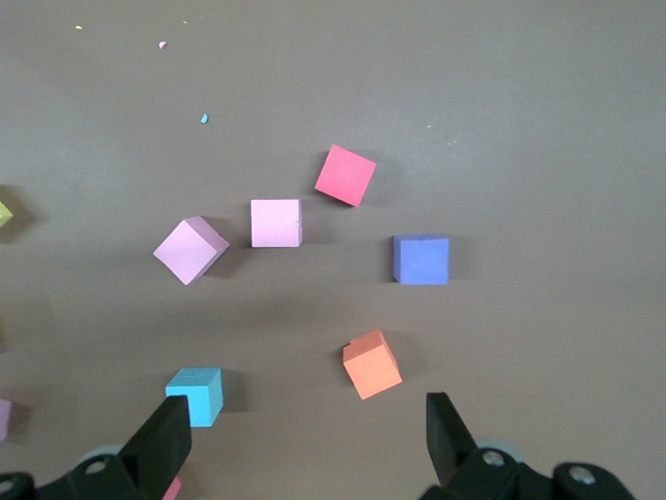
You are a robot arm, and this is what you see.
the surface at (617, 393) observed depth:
599 mm
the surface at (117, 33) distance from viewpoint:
533 mm
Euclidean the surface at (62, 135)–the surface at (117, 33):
158 mm
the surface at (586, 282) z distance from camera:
574 mm
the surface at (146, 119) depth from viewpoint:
549 mm
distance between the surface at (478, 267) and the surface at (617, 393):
292 mm
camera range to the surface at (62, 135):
554 mm
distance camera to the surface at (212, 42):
533 mm
